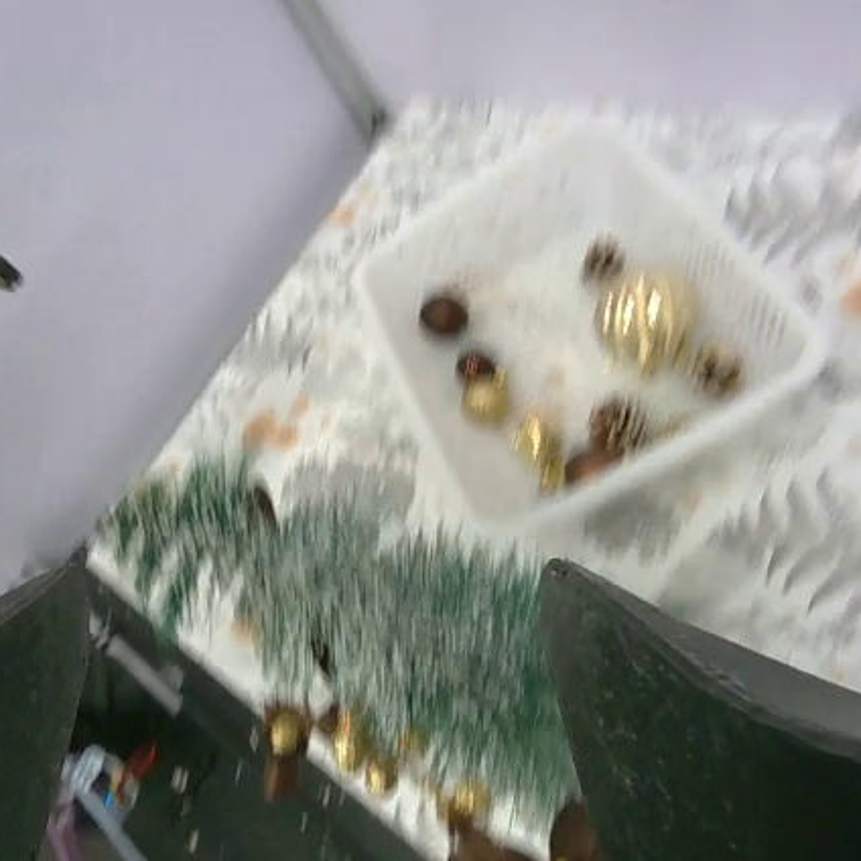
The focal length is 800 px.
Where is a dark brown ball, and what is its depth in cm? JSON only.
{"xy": [445, 317], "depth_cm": 74.2}
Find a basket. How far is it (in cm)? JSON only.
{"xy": [504, 238], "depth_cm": 76.3}
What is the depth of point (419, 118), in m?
0.98
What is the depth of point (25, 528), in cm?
95.4
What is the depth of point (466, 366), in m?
0.71
